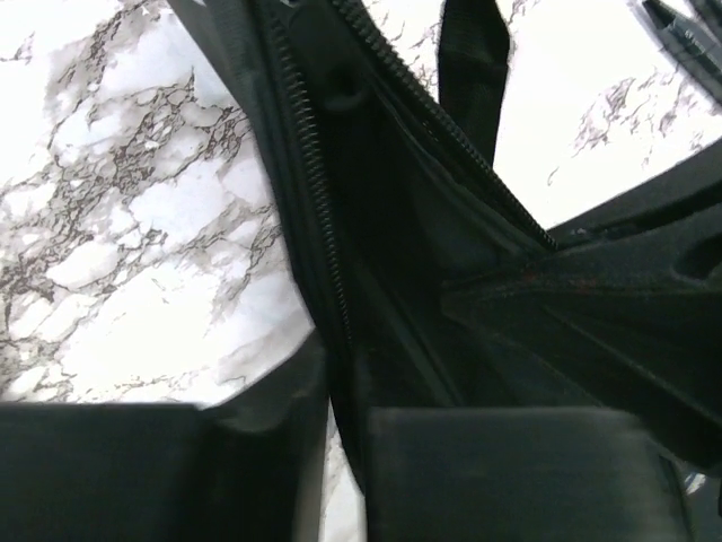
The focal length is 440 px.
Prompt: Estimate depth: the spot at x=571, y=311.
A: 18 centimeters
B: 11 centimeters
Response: B: 11 centimeters

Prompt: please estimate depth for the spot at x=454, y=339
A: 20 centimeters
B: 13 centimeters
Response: B: 13 centimeters

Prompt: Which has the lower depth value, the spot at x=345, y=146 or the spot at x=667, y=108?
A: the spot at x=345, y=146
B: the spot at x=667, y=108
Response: A: the spot at x=345, y=146

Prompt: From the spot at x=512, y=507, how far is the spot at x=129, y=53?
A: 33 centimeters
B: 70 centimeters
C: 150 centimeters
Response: A: 33 centimeters

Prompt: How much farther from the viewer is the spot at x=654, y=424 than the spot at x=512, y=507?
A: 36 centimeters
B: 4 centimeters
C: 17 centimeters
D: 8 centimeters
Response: D: 8 centimeters

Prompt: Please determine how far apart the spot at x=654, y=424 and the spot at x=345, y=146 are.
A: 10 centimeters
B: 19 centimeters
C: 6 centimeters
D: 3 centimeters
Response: A: 10 centimeters

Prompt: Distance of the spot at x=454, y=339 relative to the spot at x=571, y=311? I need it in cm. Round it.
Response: 4 centimeters.

